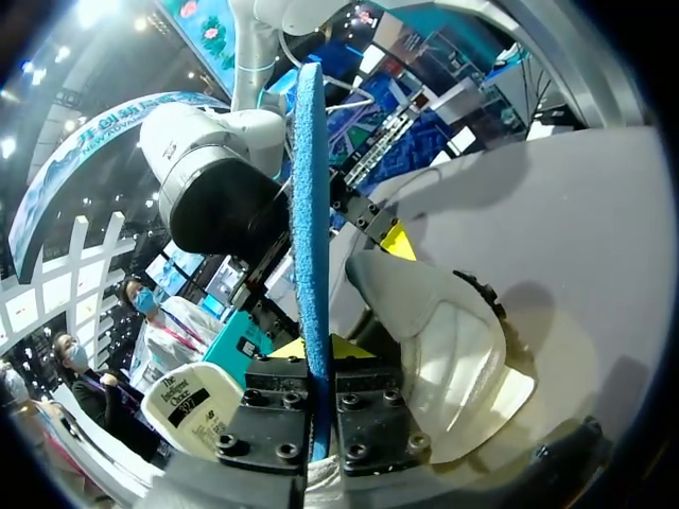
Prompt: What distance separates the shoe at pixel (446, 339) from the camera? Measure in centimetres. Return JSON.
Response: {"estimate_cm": 7.5}

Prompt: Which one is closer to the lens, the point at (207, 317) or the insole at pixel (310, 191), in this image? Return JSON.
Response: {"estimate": "insole at pixel (310, 191)"}

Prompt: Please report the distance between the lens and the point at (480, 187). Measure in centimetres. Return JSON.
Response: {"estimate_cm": 25.8}

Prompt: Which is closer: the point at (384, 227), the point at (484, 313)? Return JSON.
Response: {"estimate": "point at (484, 313)"}

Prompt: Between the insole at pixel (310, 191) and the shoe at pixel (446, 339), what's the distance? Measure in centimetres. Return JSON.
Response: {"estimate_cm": 7.3}

